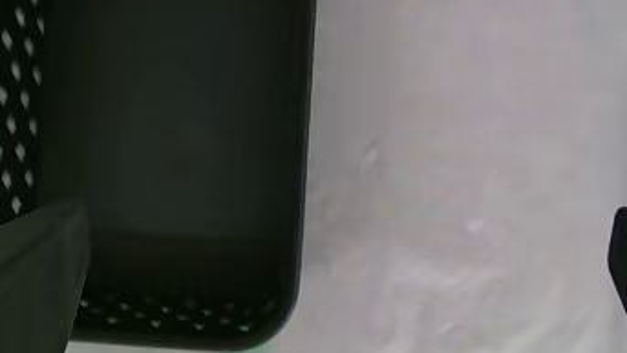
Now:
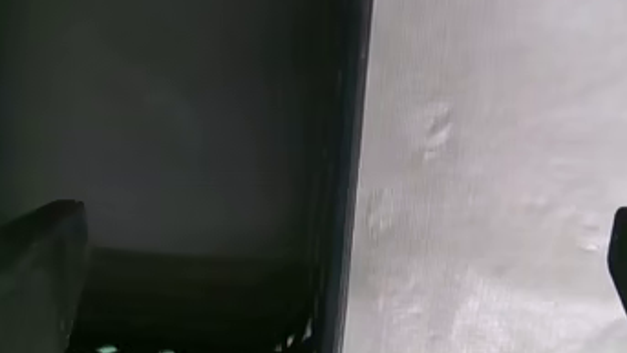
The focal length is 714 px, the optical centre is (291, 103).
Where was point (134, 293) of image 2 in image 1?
[168, 267]
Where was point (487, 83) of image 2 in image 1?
[397, 121]
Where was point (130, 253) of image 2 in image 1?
[167, 238]
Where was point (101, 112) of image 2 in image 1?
[150, 144]
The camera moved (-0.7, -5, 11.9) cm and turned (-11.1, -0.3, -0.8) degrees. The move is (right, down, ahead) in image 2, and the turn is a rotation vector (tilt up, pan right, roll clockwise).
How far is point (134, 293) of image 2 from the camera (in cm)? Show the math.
Same point in image 1: (168, 267)
Lens distortion: small
Corrected for the turn = (168, 267) rotated by (11.1, 0.3, 0.8) degrees = (174, 124)
Parallax in y = 124 - 293 = -169 px
Pixels from centre = 124 - 103 = 21 px
Depth = (focal length * move down - pixels from centre * move ahead) / parallax = (714 * (-5) - 21 * 11.9) / (-169) = (-3570 - 249.9) / (-169) = -3819.9 / (-169) = 22.6 cm
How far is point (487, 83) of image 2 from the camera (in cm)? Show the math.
Same point in image 1: (397, 121)
Lens distortion: small
Corrected for the turn = (397, 121) rotated by (11.1, 0.3, 0.8) degrees = (403, -17)
Parallax in y = -17 - 83 = -100 px
Pixels from centre = -17 - 103 = -120 px
Depth = (focal length * move down - pixels from centre * move ahead) / parallax = (714 * (-5) - (-120) * 11.9) / (-100) = (-3570 - (-1428)) / (-100) = -2142 / (-100) = 21.4 cm
